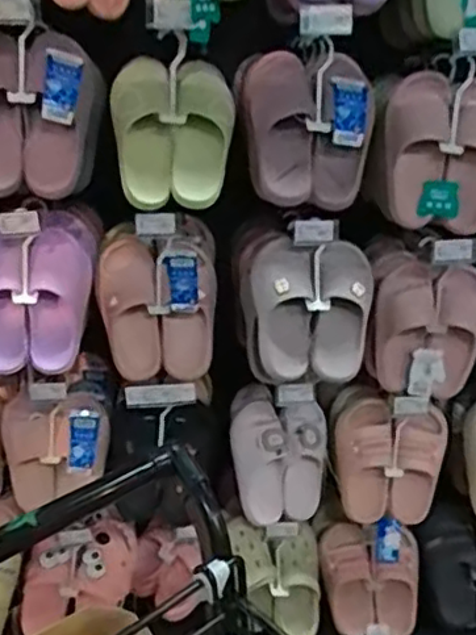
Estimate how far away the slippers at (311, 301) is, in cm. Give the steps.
Edges: (285, 235), (285, 384)
True size ≈ 27.7 cm
Apparent size = 384 - 235 = 149 px
Focal length ≈ 730 px
Depth = focal length · true size / apparent size = 730 · 27.7 / 149 = 135.7 cm
